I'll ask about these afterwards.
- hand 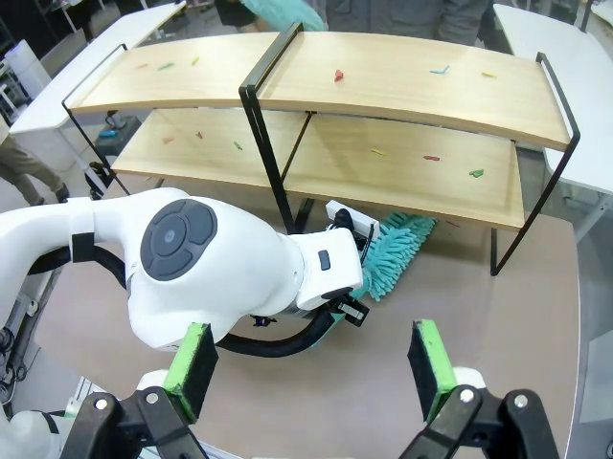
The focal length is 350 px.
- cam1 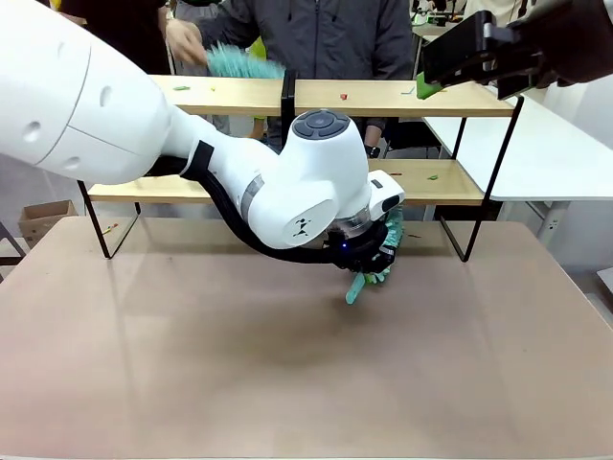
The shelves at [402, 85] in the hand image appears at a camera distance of fifteen inches.
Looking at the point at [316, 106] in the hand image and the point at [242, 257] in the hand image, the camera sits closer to the point at [242, 257] in the hand image.
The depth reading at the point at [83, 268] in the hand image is twenty-nine inches.
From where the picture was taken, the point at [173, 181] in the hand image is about thirty-three inches away.
